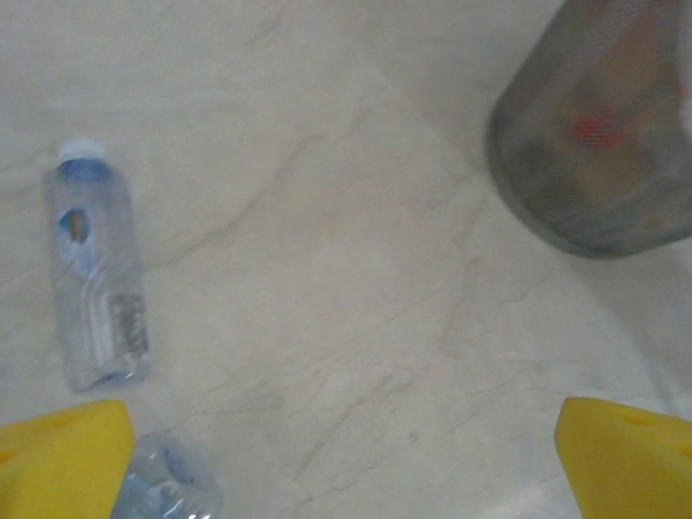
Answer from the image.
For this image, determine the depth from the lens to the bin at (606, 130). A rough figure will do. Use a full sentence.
The bin at (606, 130) is at a depth of 30 centimeters.
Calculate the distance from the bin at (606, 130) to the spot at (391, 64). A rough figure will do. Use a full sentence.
The bin at (606, 130) and the spot at (391, 64) are 22 centimeters apart.
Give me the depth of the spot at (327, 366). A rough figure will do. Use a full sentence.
In camera coordinates, the spot at (327, 366) has a depth of 33 centimeters.
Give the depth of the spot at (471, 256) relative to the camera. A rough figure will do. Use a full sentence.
The distance from the camera to the spot at (471, 256) is 38 centimeters.
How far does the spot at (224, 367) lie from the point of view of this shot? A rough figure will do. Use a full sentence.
The range from the camera to the spot at (224, 367) is 32 centimeters.
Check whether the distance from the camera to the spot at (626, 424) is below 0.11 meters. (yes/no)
Yes
